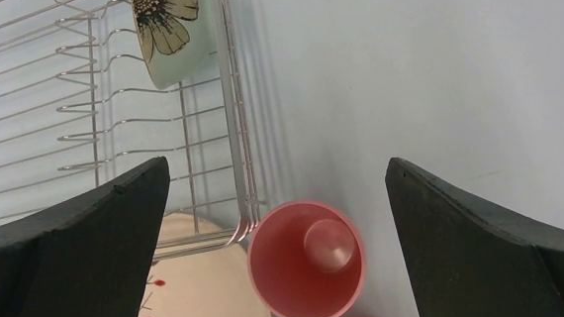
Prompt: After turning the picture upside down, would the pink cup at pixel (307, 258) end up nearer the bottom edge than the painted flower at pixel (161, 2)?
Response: No.

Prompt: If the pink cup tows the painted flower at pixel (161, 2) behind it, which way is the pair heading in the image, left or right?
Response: Right.

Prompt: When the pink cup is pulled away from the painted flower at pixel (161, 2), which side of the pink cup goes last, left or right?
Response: Left.

